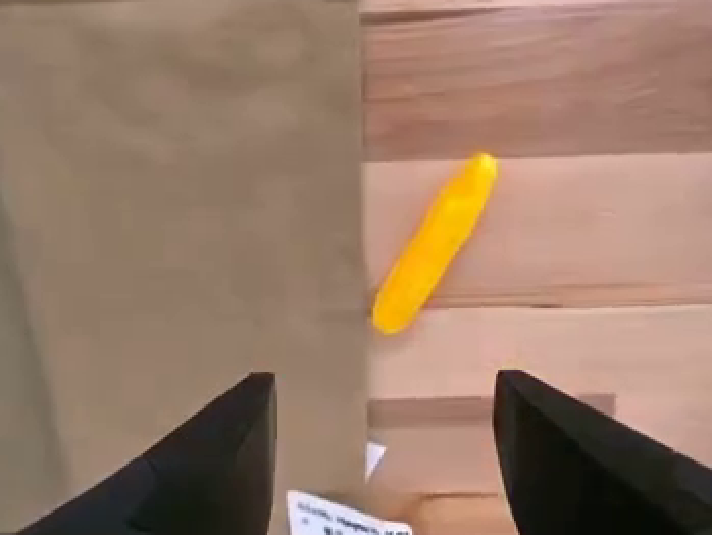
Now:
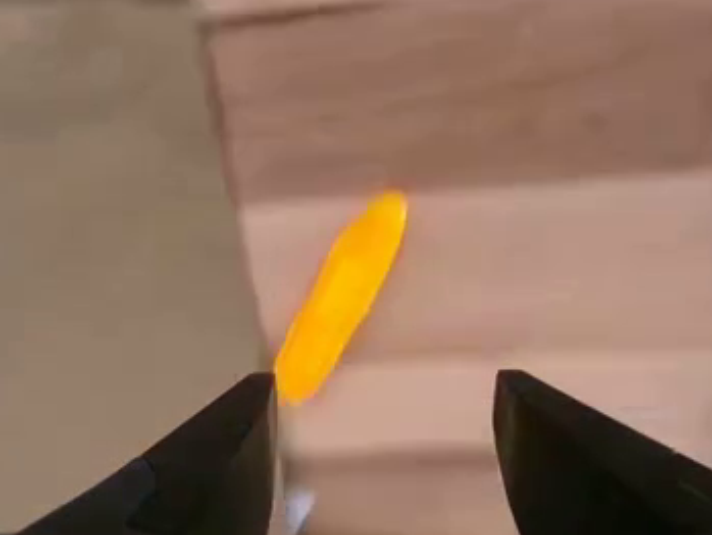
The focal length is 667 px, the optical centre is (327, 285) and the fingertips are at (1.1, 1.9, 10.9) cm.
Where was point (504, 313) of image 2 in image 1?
[559, 264]
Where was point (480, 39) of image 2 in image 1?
[556, 41]
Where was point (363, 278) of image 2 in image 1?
[456, 226]
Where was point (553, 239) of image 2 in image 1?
[599, 200]
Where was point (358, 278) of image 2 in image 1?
[452, 226]
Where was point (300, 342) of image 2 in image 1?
[399, 281]
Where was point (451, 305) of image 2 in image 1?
[519, 255]
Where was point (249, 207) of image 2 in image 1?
[374, 163]
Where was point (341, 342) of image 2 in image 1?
[431, 283]
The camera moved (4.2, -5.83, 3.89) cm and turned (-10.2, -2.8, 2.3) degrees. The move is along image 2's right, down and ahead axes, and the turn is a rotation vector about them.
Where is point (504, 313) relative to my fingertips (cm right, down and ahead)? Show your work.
Match in image 1: (559, 264)
Lens distortion: small
Without the rotation = (559, 264) rotated by (10.2, 2.8, -2.3) degrees = (599, 131)
Shift in y = 131 - 313 = -182 px
Pixels from centre = 131 - 285 = -154 px
Depth = (focal length · move down - pixels from centre · move ahead) / shift = (667 · (-5.83) - (-154) · 3.89) / (-182) = (-3888.61 - (-599.06)) / (-182) = -3289.55 / (-182) = 18.1 cm
Right of the camera = (x - centre x) · depth / focal length = (504 - 327) · 18.1 / 667 = 4.8 cm
Down from the camera = (y - centre y) · depth / focal length = (313 - 285) · 18.1 / 667 = 0.8 cm
From the fingertips = (right, down, depth) - fingertips = (4.8, 0.8, 18.1) - (1.1, 1.9, 10.9) = (3.7, -1.1, 7.2) cm
Between the fingers? no
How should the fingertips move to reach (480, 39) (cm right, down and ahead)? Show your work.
Match in image 1: (556, 41)
Lens distortion: small
Without the rotation = (556, 41) rotated by (10.2, 2.8, -2.3) degrees = (602, -122)
Shift in y = -122 - 39 = -161 px
Pixels from centre = -122 - 285 = -407 px
Depth = (focal length · move down - pixels from centre · move ahead) / shift = (667 · (-5.83) - (-407) · 3.89) / (-161) = (-3888.61 - (-1583.23)) / (-161) = -2305.38 / (-161) = 14.3 cm
Right of the camera = (x - centre x) · depth / focal length = (480 - 327) · 14.3 / 667 = 3.3 cm
Down from the camera = (y - centre y) · depth / focal length = (39 - 285) · 14.3 / 667 = -5.3 cm
From the fingertips = (right, down, depth) - fingertips = (3.3, -5.3, 14.3) - (1.1, 1.9, 10.9) = (2.2, -7.2, 3.4) cm
Between the fingers? no
